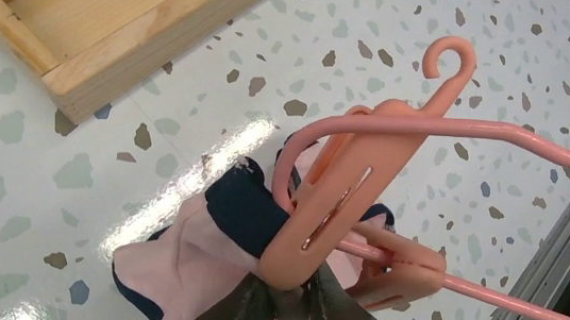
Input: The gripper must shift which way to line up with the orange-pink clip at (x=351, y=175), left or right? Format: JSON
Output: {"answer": "right"}
